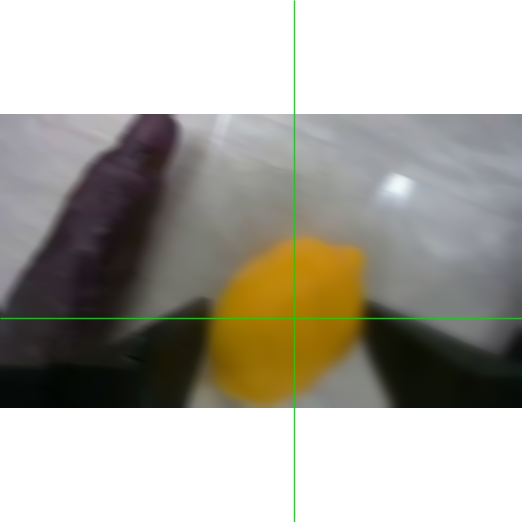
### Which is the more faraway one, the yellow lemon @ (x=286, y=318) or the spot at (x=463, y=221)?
spot at (x=463, y=221)

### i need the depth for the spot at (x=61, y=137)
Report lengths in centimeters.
11.0

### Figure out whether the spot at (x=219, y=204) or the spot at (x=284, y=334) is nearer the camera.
spot at (x=284, y=334)

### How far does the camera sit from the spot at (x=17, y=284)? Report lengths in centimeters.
9.1

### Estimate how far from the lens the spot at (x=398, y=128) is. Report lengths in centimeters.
10.8

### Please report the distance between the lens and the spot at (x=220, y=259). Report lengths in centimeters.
12.1

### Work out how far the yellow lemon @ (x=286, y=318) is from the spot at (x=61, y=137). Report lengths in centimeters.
11.8

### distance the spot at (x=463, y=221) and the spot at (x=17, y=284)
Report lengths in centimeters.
17.8

